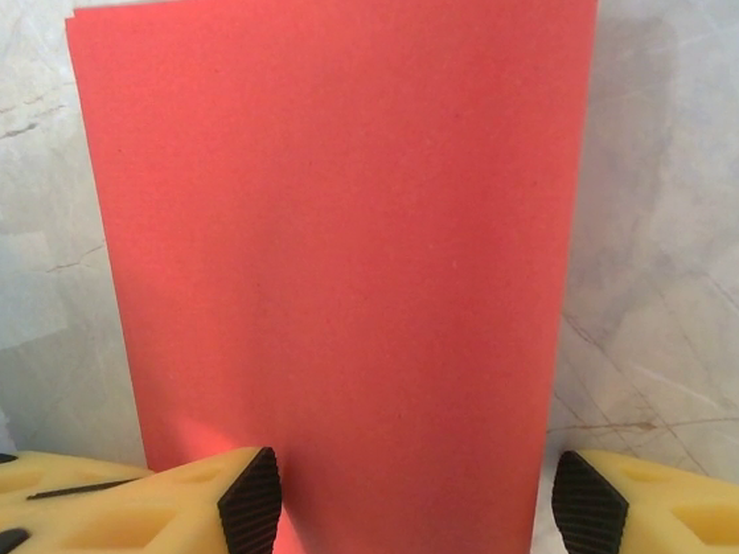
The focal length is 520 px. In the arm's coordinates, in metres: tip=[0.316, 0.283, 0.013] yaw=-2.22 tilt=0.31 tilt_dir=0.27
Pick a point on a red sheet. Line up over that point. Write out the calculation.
Red sheet: at (335, 150)
Spot straight below the gripper: (422, 470)
Error right in the image ~ -0.014 m
Error up in the image ~ 0.056 m
Image right, in the arm's axes = (cos(yaw), sin(yaw)) = (cos(-2.22), sin(-2.22)) = (-0.605, -0.797)
Image up, in the arm's axes = (-sin(yaw), cos(yaw)) = (0.797, -0.605)
Move = error right * image right + error up * image up = -0.014 * (-0.605, -0.797) + 0.056 * (0.797, -0.605) = (0.053, -0.023) m
Goal = tip + move = (0.316, 0.283) + (0.053, -0.023) = (0.369, 0.260) m
Length of the move = sqrt(0.053**2 + (-0.023)**2) = 0.058 m
Lined up to begin with (within 0.02 m)? 0.058 >= 0.02, so no
